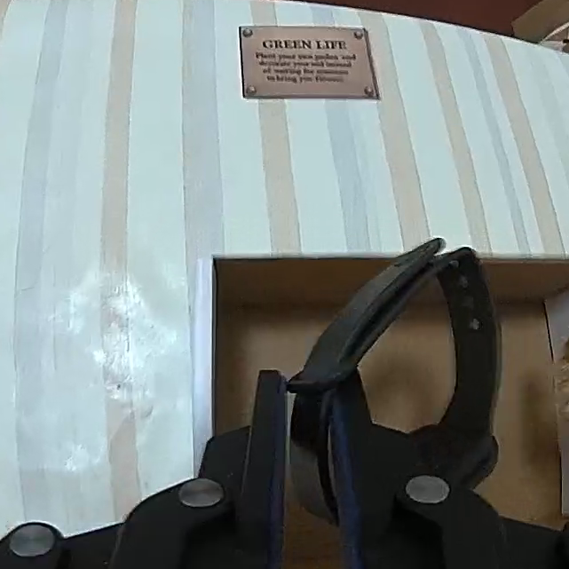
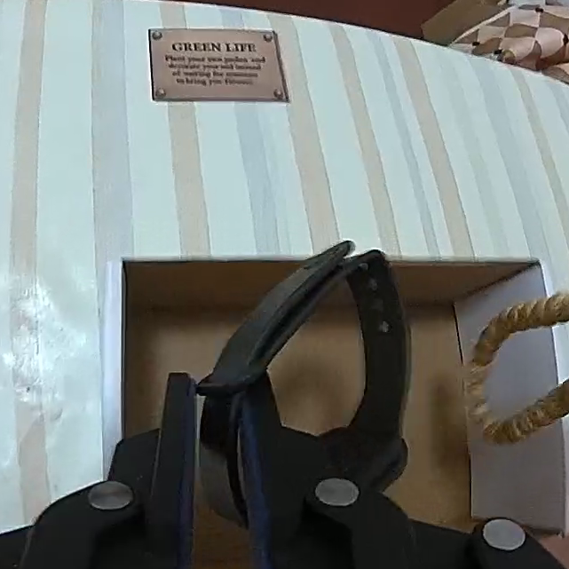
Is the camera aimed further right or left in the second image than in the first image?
Right.
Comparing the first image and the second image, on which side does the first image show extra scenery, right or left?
Left.
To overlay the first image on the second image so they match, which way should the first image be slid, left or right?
Left.
